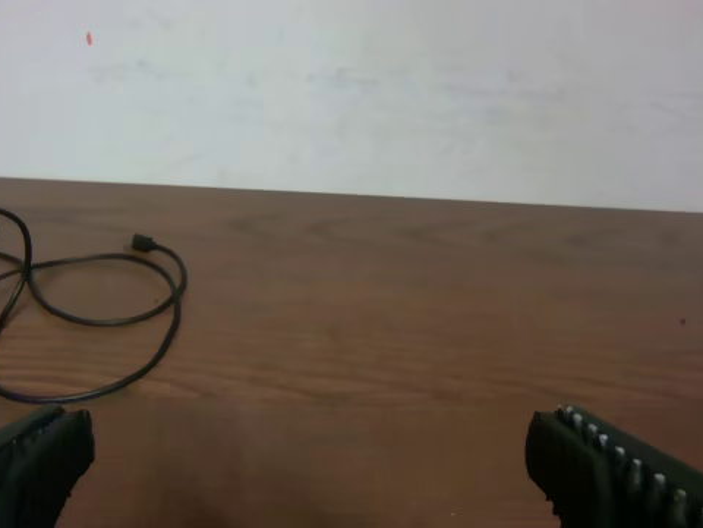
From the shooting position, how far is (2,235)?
0.444m

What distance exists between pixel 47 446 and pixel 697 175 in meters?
0.810

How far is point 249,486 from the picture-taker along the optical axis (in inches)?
10.27

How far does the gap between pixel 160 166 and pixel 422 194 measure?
339 mm

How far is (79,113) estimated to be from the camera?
533 mm

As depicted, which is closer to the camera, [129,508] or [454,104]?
[129,508]

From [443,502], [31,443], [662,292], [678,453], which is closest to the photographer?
[31,443]

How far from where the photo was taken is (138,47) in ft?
1.668

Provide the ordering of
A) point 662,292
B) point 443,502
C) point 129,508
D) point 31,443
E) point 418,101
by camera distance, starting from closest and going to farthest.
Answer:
point 31,443
point 129,508
point 443,502
point 662,292
point 418,101

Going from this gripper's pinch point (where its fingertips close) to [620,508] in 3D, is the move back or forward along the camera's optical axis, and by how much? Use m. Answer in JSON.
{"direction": "back", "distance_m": 0.017}

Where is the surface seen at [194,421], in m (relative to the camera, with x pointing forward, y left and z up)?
(0.292, 0.099, -0.099)

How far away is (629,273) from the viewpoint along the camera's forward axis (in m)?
0.533

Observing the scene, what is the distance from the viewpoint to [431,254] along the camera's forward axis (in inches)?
20.26

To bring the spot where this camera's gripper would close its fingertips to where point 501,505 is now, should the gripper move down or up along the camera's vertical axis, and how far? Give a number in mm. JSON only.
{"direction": "down", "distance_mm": 103}

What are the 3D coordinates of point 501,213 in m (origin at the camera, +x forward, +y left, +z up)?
(0.635, -0.193, 0.066)

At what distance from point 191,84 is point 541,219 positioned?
46.3 centimetres

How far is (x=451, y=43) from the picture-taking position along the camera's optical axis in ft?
1.809

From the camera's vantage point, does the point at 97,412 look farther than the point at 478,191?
No

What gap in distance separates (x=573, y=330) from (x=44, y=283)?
460mm

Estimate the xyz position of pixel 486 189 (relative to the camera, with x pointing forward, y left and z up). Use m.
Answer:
(0.650, -0.179, 0.099)

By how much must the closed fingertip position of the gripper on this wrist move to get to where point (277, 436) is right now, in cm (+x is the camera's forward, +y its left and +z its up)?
(19.7, 3.8, -7.3)

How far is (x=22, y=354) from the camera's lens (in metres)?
0.317

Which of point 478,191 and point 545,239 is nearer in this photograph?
point 545,239

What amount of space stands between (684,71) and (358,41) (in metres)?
0.401

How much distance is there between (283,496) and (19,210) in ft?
1.450

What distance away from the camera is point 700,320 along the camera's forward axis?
46.9cm

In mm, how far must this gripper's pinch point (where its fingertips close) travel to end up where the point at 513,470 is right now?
245
